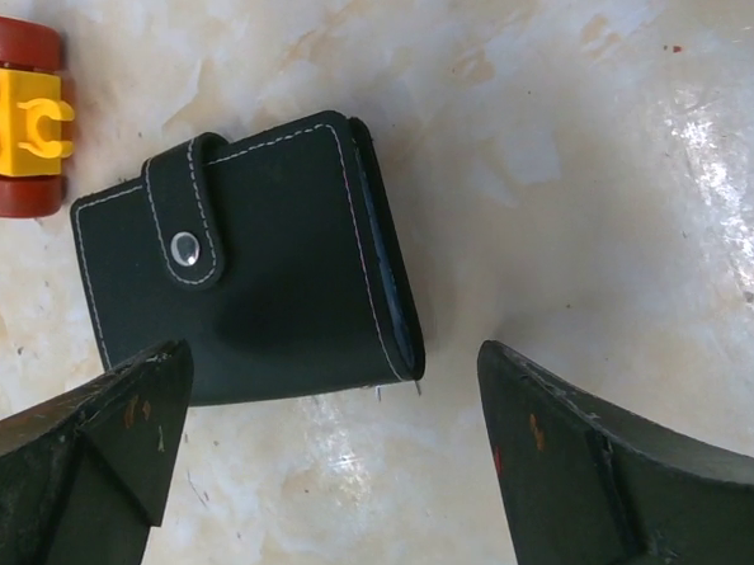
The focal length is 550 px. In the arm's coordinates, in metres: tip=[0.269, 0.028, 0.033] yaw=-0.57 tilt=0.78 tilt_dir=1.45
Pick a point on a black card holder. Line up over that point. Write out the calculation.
Black card holder: pixel (241, 259)
Where the gripper would land: (329, 351)
Gap right in the image ≈ -0.025 m
Gap up in the image ≈ 0.024 m
Image right, in the arm's axes = (cos(yaw), sin(yaw)) = (cos(-0.57), sin(-0.57)) = (0.842, -0.540)
Image up, in the arm's axes = (-sin(yaw), cos(yaw)) = (0.540, 0.842)
Move = gap right × image right + gap up × image up = -0.025 × (0.842, -0.540) + 0.024 × (0.540, 0.842) = (-0.008, 0.034) m
New position = tip + move = (0.269, 0.028) + (-0.008, 0.034) = (0.261, 0.062) m
Length of the move = √((-0.008)² + 0.034²) = 0.035 m
Lined up already (within 0.02 m)? 0.035 ≥ 0.02, so no
